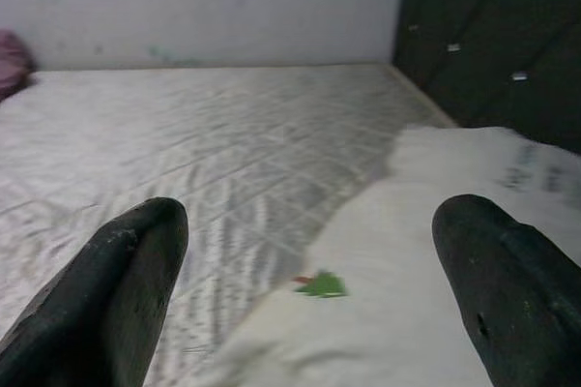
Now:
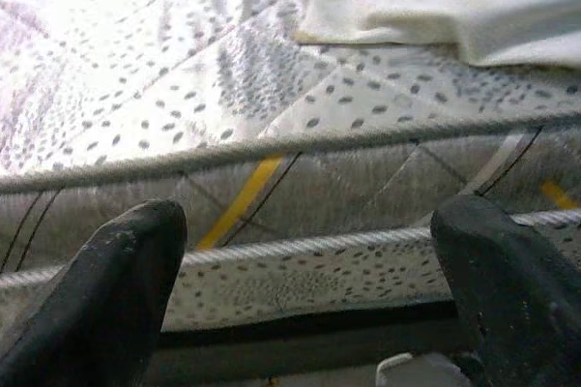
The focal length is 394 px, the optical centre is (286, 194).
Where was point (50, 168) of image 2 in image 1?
out of view
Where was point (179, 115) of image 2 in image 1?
out of view
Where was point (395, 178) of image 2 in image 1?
out of view
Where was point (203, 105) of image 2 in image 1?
out of view
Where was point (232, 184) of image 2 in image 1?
out of view
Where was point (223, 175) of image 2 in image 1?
out of view
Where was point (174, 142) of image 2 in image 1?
out of view
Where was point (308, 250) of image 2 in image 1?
out of view
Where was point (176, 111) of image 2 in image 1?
out of view
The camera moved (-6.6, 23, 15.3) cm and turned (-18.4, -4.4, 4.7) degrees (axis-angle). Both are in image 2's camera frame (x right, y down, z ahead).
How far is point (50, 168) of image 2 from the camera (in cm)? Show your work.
Same point in image 1: out of view, so can't triangulate
Depth ≈ 24.6 cm
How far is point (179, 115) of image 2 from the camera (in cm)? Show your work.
Same point in image 1: out of view, so can't triangulate
Depth ≈ 25.8 cm
